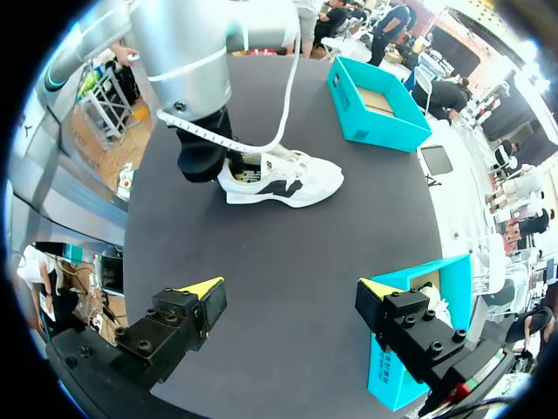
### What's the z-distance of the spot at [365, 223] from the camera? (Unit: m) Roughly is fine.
Close to 0.45 meters.

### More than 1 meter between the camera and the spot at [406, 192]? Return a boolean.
false

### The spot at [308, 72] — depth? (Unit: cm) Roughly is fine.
63 centimeters or so.

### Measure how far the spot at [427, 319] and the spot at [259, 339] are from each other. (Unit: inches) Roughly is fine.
Best guess: 15 inches.

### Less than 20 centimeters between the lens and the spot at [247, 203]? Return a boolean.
false

